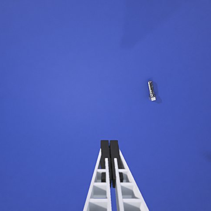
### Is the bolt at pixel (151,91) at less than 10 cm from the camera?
Nope.

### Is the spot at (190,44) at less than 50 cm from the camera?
Yep.

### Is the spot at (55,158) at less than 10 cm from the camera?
Nope.

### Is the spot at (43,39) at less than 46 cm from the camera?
Yep.

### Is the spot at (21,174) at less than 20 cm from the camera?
Nope.

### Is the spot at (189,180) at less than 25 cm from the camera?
Nope.

